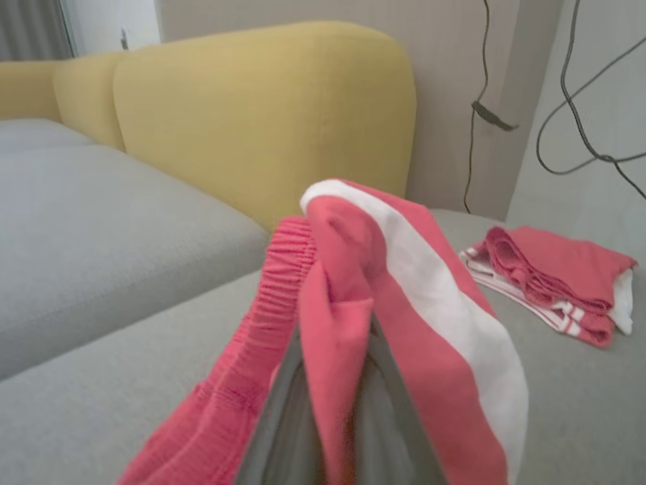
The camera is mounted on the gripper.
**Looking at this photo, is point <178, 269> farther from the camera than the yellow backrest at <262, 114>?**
no

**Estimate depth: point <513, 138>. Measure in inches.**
27.3 inches

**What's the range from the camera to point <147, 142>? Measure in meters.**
1.098 meters

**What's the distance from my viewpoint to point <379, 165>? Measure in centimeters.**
65.8 centimeters

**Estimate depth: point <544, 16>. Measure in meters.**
0.598 meters

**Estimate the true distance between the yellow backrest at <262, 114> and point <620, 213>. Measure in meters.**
0.762 meters

